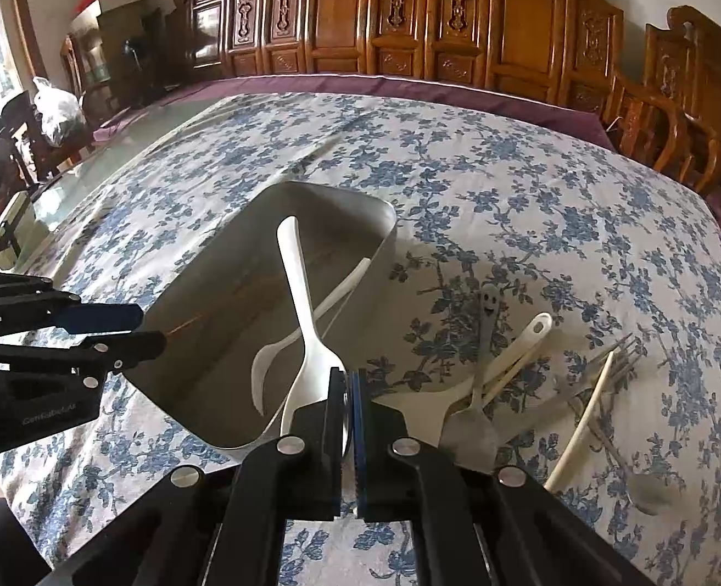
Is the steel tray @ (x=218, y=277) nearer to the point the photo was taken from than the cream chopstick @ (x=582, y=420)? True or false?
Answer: false
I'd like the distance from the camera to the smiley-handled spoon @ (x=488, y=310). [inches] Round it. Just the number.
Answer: 10
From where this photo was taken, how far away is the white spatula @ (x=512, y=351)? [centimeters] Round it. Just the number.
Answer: 22
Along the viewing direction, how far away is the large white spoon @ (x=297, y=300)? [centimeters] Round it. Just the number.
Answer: 16
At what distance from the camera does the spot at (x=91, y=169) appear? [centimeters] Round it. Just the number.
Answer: 52
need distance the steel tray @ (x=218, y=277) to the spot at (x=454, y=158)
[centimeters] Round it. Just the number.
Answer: 32
